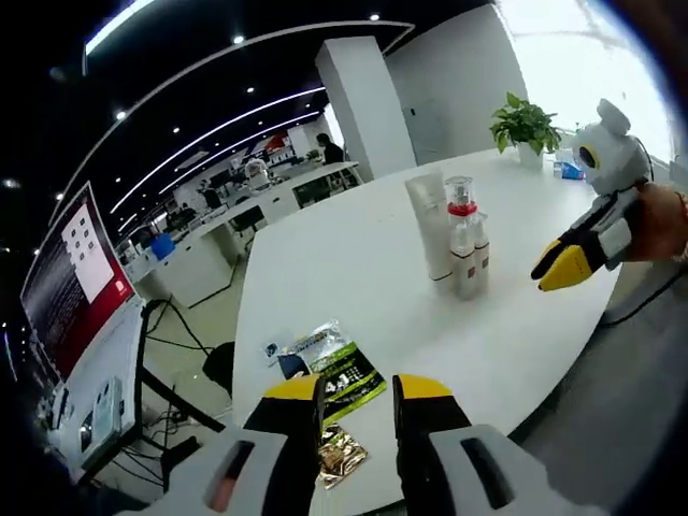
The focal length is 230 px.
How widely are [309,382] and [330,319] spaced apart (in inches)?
11.49

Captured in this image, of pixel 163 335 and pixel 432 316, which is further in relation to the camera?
pixel 163 335

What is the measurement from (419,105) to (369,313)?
11.521 ft

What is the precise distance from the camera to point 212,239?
238.2 centimetres

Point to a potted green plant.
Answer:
(525,127)

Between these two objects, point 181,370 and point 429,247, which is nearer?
point 429,247

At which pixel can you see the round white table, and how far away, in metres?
[355,269], 0.489 metres

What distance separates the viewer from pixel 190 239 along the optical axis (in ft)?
7.315

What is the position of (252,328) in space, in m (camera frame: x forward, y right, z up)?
(0.426, -0.211, -0.117)

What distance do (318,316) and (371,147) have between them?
2639mm

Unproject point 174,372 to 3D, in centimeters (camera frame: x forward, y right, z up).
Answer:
(150.0, -171.8, -96.1)

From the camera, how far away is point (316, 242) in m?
0.682

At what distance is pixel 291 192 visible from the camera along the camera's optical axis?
7.375 feet

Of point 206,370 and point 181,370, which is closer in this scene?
point 206,370

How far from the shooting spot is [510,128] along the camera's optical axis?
72.9 cm

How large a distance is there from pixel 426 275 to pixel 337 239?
0.334 metres

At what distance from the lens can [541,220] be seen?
0.410 m

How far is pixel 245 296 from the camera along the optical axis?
0.550 metres

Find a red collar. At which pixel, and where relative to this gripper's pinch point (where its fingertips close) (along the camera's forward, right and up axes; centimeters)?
(461, 209), offset (16.0, 15.3, 13.8)

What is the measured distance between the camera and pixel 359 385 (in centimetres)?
25.9
